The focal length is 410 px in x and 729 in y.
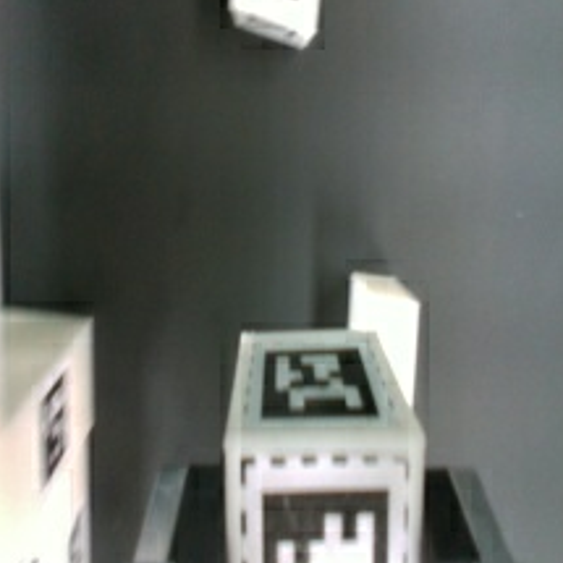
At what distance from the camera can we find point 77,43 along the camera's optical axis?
181 millimetres

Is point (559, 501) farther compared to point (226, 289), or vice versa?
point (559, 501)

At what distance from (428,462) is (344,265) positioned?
0.076 meters

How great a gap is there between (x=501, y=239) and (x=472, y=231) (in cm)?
1.5

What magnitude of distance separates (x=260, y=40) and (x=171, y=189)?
0.183ft

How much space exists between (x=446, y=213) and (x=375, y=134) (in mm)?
42

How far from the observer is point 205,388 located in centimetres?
20.4

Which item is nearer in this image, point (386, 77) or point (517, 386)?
point (386, 77)

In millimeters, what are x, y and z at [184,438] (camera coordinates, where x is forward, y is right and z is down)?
(206, -48, 44)

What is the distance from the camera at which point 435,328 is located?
0.209 metres

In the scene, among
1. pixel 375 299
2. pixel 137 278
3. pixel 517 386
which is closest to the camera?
pixel 375 299

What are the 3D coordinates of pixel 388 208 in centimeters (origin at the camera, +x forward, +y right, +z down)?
(20.0, 5.2, -2.0)

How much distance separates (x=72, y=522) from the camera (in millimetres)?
188

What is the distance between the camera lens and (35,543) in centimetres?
15.2

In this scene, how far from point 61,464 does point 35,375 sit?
1.18 inches

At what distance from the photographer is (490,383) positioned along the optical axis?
215 millimetres

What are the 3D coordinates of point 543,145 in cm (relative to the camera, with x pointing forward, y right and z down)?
(20.2, 12.9, -3.8)

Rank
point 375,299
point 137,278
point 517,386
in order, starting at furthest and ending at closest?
point 517,386
point 137,278
point 375,299

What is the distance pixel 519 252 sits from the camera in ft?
0.681

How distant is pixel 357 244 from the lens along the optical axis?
201mm

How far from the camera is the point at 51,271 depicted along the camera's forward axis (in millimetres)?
192

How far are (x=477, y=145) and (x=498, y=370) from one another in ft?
0.221
